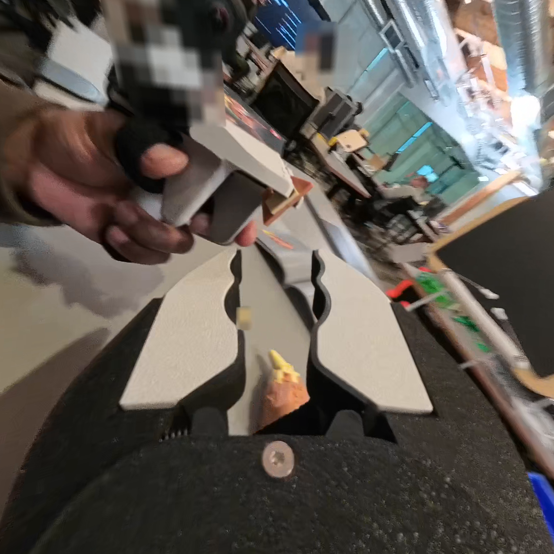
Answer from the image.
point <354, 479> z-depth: 49 millimeters
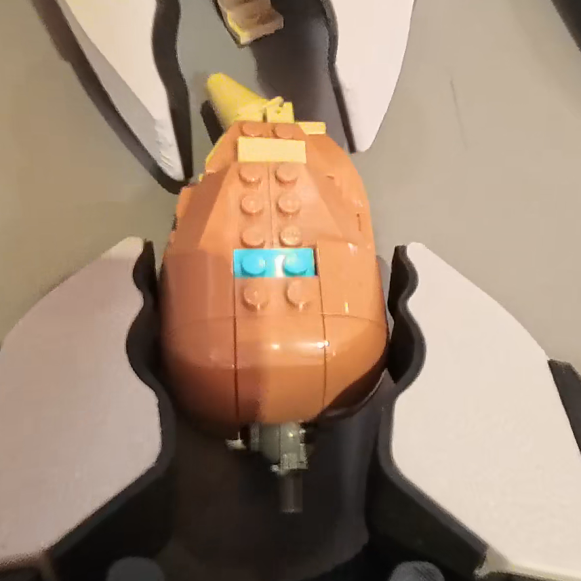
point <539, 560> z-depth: 64 millimeters
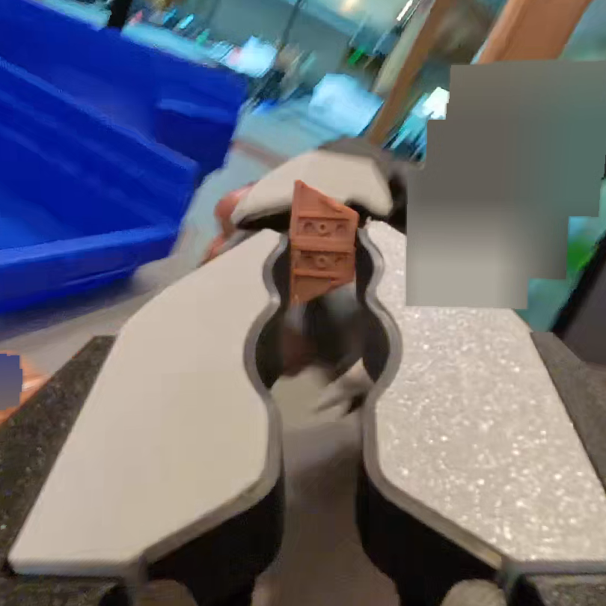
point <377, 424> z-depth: 80 millimeters
